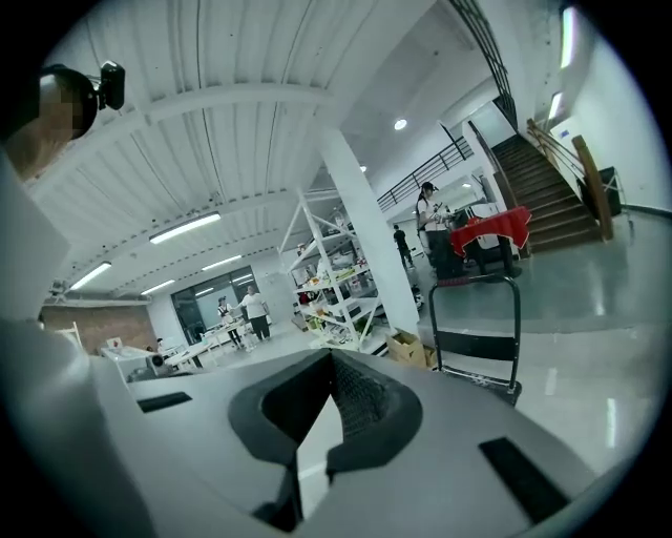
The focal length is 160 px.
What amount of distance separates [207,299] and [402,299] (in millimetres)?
6625

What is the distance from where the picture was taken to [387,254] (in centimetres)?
148.8

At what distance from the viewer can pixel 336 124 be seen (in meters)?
1.421

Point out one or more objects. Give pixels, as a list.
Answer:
- cart (479,342)

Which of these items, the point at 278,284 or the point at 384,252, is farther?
the point at 278,284

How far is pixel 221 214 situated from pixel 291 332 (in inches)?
127.37

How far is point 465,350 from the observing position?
2.244ft

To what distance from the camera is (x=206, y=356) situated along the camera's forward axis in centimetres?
393.1

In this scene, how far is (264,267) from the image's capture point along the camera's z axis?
580.4cm

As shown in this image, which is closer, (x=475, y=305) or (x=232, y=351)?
(x=475, y=305)

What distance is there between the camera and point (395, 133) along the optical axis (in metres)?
4.878

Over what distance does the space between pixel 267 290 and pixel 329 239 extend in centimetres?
495.1

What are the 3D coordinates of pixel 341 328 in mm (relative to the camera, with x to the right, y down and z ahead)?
(164, 878, 2420)

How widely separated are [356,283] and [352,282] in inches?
3.87

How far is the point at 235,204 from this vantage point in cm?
245.1

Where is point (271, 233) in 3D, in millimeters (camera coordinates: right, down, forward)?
(-1847, -1197, 4658)

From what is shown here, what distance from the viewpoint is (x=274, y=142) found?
1632mm

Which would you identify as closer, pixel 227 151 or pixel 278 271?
pixel 227 151
